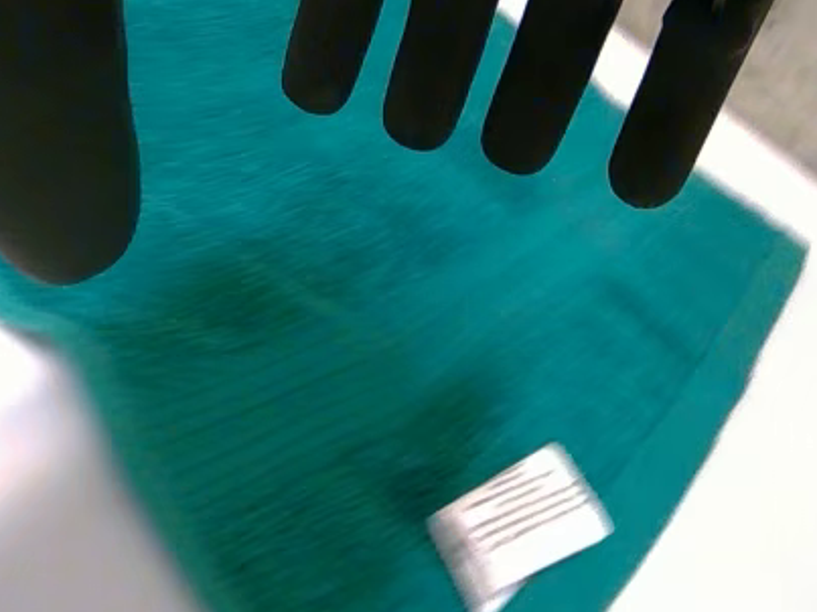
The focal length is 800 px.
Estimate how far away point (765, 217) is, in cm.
43.6
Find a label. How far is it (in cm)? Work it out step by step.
Location: (517, 523)
Endpoints: (486, 483), (541, 570)
Span in the image = √((541 - 486)² + (570 - 483)²) = 103 px
Physical span ≈ 2.6 cm
Depth = focal length × physical span / span in the image = 800 × 2.6 / 103 = 20.2 cm
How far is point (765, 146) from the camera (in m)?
0.575
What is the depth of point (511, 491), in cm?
21.6
